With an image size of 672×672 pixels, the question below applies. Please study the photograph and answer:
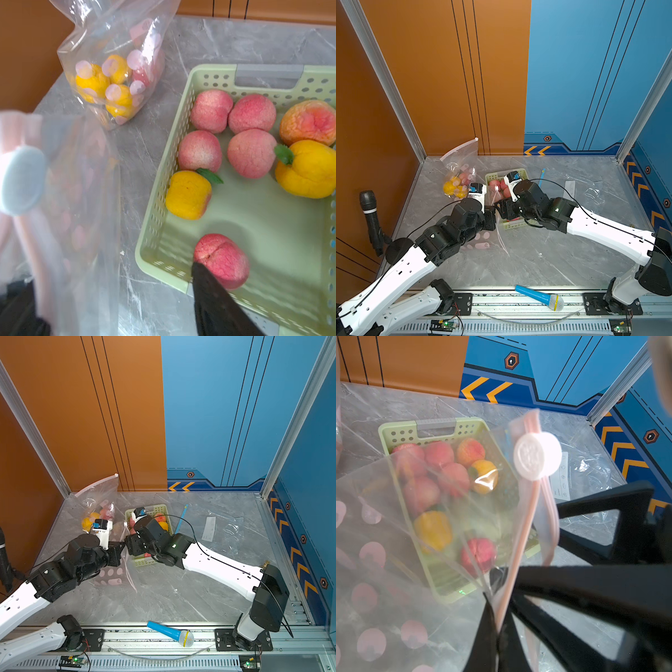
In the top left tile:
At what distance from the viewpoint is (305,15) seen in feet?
1.524

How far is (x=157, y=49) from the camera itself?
29.6 centimetres

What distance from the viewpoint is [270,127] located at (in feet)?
1.109

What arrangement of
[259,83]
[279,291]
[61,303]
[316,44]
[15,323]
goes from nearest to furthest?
[15,323] → [61,303] → [279,291] → [259,83] → [316,44]

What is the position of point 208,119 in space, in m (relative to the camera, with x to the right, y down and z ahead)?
(0.059, -0.071, 0.339)

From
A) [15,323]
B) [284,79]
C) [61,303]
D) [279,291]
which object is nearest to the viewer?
[15,323]

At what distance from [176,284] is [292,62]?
407 millimetres

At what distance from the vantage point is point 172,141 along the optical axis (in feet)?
1.005

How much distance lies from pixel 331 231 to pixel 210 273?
10.70 inches

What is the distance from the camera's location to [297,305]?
0.290m

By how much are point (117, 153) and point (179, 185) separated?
0.513 feet

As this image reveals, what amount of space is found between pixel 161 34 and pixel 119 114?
0.141 meters

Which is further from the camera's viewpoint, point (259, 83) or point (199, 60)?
point (199, 60)

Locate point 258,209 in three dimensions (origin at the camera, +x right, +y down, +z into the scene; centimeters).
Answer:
(12.1, 5.4, 32.9)

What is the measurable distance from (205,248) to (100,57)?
0.278 m

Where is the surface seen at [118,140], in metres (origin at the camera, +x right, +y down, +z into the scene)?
(-0.102, -0.054, 0.410)

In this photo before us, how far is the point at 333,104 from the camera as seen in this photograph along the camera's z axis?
33.2 cm

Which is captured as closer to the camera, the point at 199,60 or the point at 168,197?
the point at 168,197

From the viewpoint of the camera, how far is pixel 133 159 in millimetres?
389

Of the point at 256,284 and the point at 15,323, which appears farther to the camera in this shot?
the point at 256,284

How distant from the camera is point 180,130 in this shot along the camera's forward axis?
332 mm

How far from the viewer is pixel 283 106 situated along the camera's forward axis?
349 millimetres

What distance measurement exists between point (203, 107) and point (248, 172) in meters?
0.112
